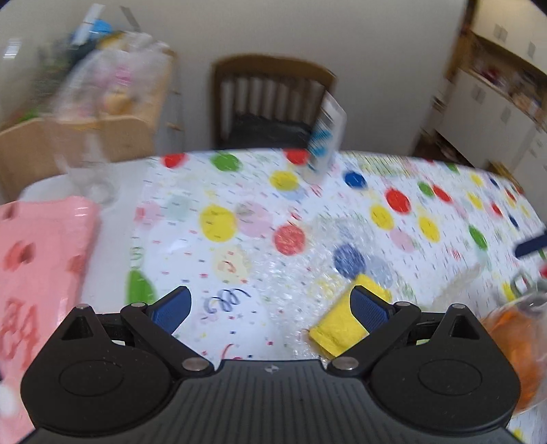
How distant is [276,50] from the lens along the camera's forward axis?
2.563ft

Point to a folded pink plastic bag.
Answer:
[37,260]

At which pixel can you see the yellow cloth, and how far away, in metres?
[342, 327], 0.204 metres

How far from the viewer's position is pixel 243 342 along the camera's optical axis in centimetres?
20.3

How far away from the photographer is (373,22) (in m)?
0.723

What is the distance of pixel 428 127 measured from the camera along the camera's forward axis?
2.336 metres

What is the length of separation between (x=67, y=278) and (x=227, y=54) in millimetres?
877

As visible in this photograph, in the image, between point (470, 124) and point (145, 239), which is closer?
point (145, 239)

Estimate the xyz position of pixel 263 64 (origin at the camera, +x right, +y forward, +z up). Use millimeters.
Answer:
(-31, 783, 585)

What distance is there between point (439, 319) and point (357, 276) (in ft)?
0.602

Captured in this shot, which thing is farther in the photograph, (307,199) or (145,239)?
(307,199)

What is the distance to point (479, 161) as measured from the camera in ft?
5.796

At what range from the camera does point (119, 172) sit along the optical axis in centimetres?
31.4

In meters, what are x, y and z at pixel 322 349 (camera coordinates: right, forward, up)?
(0.044, 0.200, -0.104)

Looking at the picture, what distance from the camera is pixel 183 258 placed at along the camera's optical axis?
24.7 centimetres

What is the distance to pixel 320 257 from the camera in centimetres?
27.1

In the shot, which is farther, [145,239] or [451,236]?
[451,236]

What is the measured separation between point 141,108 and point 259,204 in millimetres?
314

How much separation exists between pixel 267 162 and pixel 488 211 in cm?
46.7
